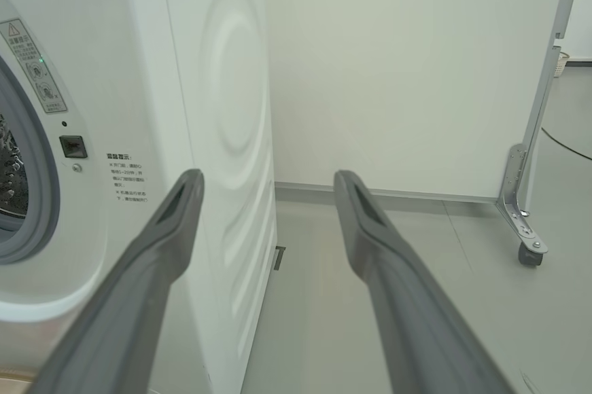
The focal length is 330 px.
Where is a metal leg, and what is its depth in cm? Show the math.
Location: (531, 248)
Endpoints: (508, 158), (530, 265)
Size in the image = √((530 - 508)² + (265 - 158)²) = 109 px
Real size ≈ 26.3 cm
Distance from the camera = focal length · real size / size in the image = 330 · 26.3 / 109 = 79.6 cm
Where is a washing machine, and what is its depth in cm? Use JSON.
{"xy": [45, 58], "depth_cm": 27.2}
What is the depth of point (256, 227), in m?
0.629
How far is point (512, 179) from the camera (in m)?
0.843
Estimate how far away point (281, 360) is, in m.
0.608
